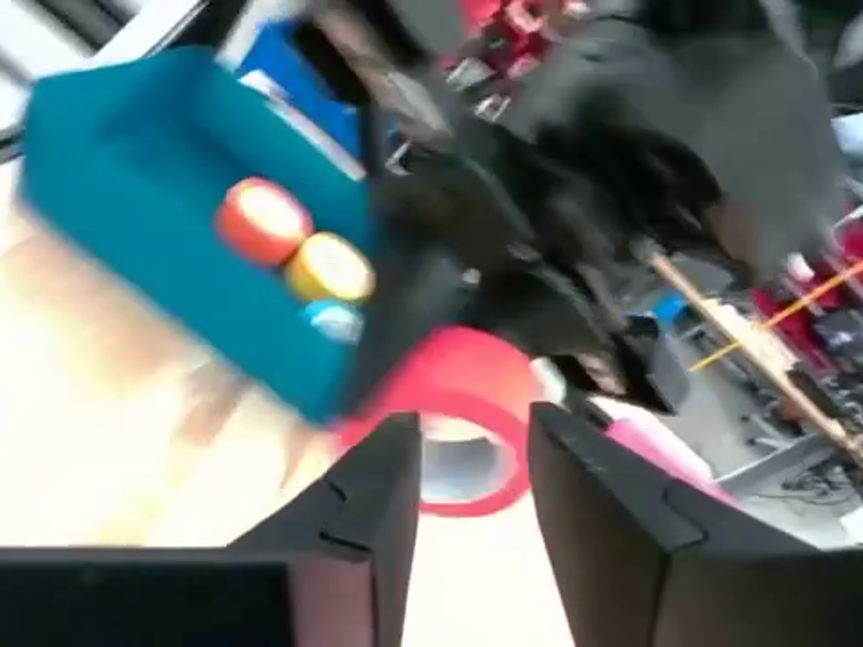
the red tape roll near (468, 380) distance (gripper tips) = 4.6 centimeters
